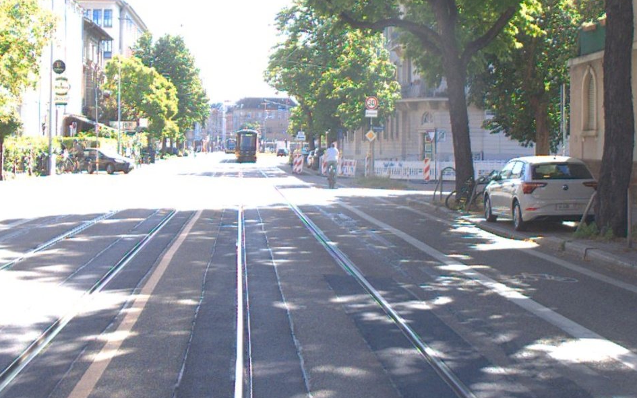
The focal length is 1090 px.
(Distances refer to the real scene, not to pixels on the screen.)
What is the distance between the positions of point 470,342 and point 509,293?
3.30 metres

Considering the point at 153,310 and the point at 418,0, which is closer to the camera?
the point at 153,310

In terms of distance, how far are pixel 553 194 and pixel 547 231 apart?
732 millimetres

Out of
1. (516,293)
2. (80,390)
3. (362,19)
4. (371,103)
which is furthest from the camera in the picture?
(371,103)

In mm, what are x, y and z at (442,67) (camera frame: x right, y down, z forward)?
(3951, -4008, 34940)

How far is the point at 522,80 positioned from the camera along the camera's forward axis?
45.2 meters

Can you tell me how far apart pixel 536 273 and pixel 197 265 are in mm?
4442

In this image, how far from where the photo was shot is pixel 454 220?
25.9 m

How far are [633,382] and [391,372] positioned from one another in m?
1.64

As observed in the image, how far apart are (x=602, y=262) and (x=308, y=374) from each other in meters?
9.95

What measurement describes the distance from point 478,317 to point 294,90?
225 feet

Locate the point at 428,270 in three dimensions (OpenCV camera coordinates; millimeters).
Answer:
(1425, 879, 14382)

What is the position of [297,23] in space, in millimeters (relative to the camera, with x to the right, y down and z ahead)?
(-1434, -11555, 74864)

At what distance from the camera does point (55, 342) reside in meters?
8.59

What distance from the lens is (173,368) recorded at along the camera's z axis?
7.60m

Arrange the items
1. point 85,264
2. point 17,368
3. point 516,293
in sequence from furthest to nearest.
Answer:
1. point 85,264
2. point 516,293
3. point 17,368

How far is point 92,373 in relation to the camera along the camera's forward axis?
291 inches

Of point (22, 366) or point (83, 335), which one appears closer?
point (22, 366)

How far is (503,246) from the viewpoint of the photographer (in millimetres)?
18782

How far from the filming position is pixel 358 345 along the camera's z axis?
343 inches

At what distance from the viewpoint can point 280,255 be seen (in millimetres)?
15924

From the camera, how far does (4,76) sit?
36525mm

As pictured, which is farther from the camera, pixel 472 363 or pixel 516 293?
pixel 516 293
